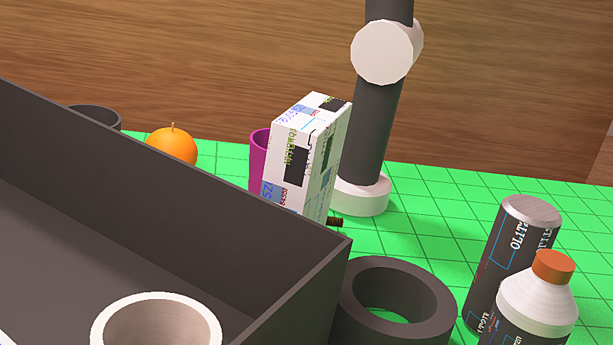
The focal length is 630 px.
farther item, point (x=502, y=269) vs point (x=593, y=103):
point (x=593, y=103)
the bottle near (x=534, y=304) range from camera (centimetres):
48.7
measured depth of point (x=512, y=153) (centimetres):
112.4
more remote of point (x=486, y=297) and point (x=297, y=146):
point (x=486, y=297)
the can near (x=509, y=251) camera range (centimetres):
54.9
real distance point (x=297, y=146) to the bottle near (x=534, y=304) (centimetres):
22.0
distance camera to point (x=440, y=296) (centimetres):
55.7
